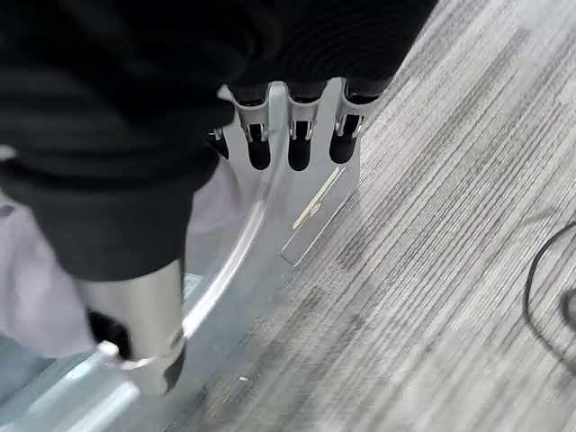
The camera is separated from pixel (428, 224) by 39.2 cm.
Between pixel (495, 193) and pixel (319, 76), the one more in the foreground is pixel (319, 76).
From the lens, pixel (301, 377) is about 38.5 cm away.
